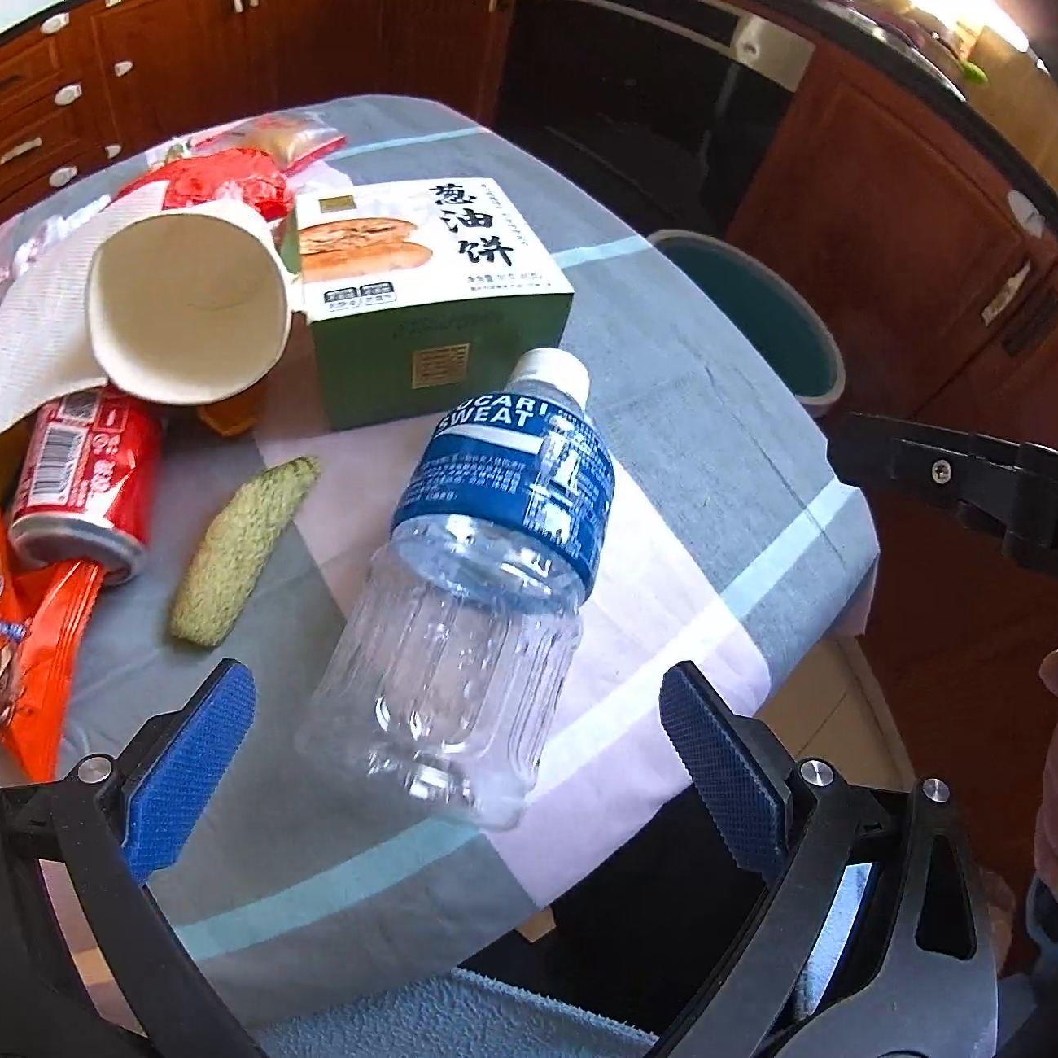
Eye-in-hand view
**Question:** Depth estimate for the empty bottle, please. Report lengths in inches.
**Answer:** 4.7

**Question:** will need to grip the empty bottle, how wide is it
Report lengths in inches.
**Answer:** 2.2

